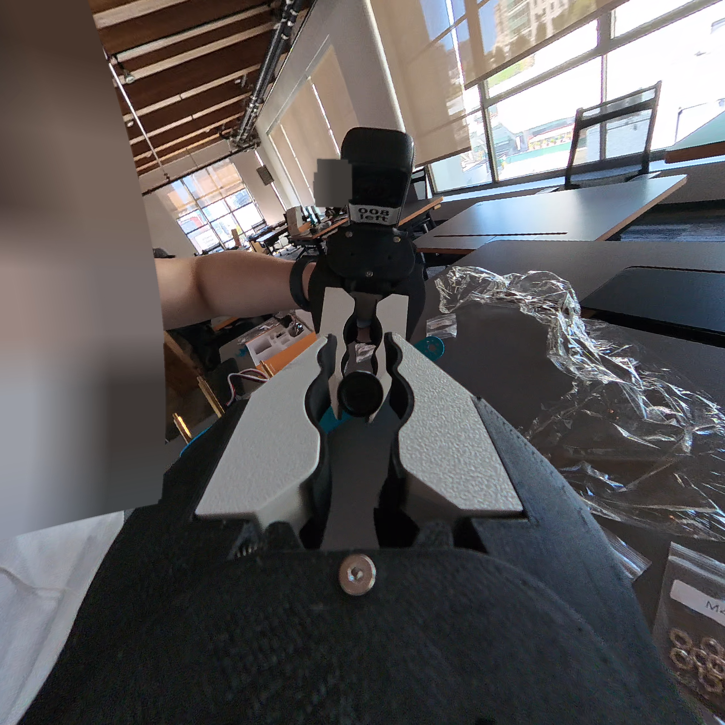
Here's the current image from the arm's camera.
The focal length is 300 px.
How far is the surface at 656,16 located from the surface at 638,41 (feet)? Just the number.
0.5

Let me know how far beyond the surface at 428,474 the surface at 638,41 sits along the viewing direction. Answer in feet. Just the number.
7.2

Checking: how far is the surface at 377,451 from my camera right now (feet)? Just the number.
1.0

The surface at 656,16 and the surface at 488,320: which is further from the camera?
surface at 656,16

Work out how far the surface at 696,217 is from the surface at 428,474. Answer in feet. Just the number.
11.1

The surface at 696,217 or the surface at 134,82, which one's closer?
surface at 696,217

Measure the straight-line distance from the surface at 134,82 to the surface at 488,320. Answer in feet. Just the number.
20.5

